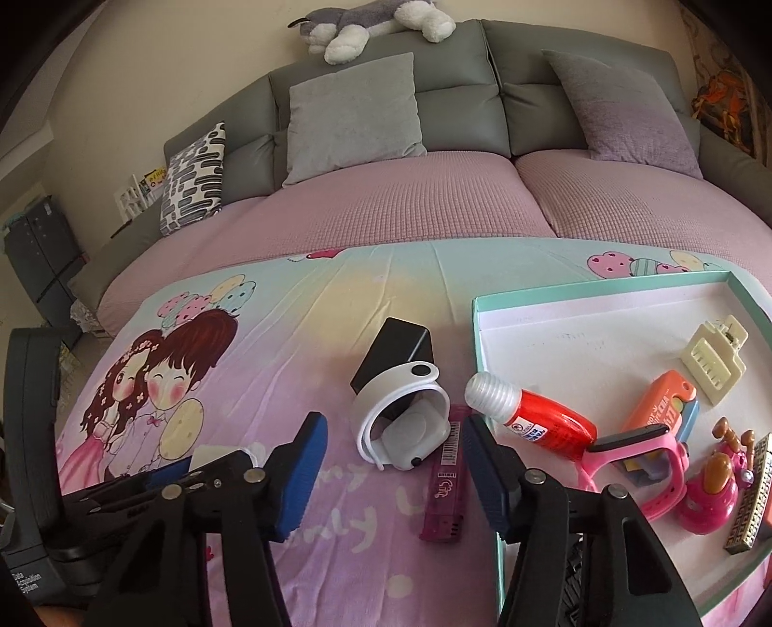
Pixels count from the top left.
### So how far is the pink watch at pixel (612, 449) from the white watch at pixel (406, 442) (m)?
Approx. 0.107m

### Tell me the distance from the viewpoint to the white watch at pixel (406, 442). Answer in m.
Approx. 0.155m

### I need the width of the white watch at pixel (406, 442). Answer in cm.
Approx. 5.2cm

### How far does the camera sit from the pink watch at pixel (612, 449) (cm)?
Approx. 9.7cm

